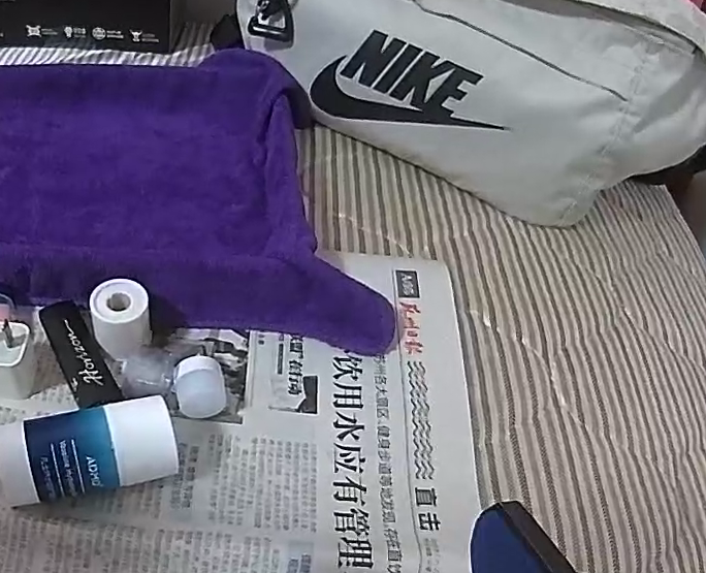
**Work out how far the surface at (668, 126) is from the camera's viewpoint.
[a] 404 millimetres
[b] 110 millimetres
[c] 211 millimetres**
a

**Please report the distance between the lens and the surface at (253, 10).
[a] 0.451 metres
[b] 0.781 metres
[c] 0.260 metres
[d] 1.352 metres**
a

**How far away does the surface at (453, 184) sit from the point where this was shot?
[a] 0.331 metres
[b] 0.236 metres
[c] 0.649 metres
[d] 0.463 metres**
d

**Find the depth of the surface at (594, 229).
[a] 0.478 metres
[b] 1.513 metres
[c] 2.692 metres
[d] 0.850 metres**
a

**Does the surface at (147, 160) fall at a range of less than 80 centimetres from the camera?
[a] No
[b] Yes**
b

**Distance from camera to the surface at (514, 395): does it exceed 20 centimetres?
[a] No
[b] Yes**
b

